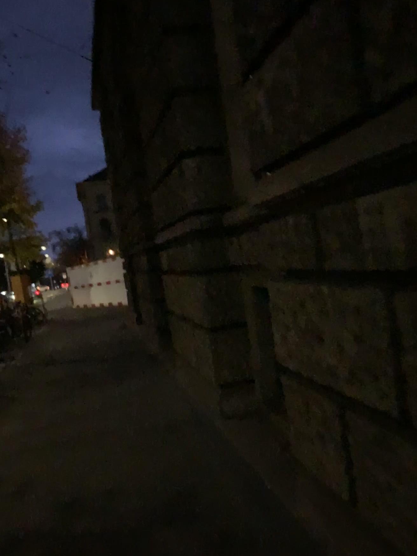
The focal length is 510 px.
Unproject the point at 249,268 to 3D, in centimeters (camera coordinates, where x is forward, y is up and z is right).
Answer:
(398, 7, 32)

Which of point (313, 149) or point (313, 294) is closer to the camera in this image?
point (313, 149)

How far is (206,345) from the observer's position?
4.49 meters

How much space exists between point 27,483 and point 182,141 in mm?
2944

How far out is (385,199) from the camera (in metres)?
1.58

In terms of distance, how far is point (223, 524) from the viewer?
275 centimetres

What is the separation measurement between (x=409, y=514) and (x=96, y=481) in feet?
8.14

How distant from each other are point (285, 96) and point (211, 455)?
2.60 m

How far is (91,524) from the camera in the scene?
299cm

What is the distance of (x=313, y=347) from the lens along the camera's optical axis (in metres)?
2.28

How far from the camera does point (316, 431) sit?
7.81ft

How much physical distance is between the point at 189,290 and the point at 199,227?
65 centimetres

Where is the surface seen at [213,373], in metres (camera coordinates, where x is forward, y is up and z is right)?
(4.43, -0.83, 0.04)

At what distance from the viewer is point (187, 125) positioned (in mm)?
4305

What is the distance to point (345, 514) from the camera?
2.22 m

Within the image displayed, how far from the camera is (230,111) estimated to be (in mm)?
4384

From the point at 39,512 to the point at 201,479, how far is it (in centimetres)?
106

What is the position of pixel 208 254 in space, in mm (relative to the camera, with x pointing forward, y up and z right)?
(4474, 207, 3)

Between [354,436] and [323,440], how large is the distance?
0.33 metres
